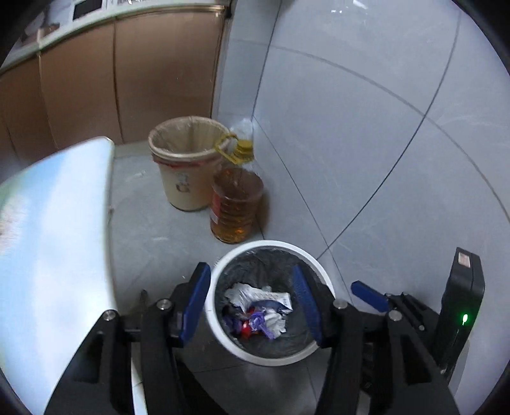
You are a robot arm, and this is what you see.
**So how far away from us is the yellow cap in this picture (inches)?**
18.0

**In the real world, how wide is the yellow cap (inches)?**
1.9

**If you stretched a string from the black bag seen at (289, 338) straight to the yellow cap seen at (245, 149), how long would it be (inches)?**
18.2

**How far away from the viewer does the black bag sit (inches)?**
15.0

